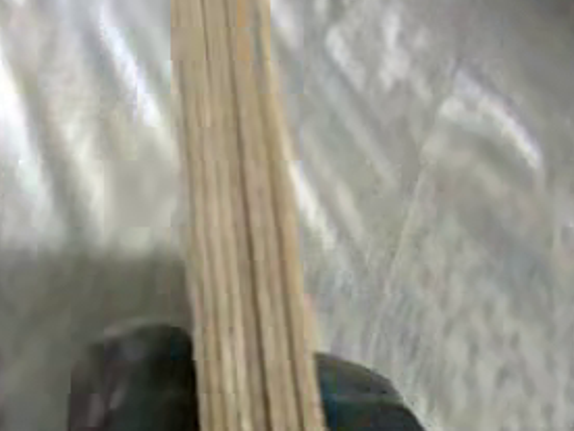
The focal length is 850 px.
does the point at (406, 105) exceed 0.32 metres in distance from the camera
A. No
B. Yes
B
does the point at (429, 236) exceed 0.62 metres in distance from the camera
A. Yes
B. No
B
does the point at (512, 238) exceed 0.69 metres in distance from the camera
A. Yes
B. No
B
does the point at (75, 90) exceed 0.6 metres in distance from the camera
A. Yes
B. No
B
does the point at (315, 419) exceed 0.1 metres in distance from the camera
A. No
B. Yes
A
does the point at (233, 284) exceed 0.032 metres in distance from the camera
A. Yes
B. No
A
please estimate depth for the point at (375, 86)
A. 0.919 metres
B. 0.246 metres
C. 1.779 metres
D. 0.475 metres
D
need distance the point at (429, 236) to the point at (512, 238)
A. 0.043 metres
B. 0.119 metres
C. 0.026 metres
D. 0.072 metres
D
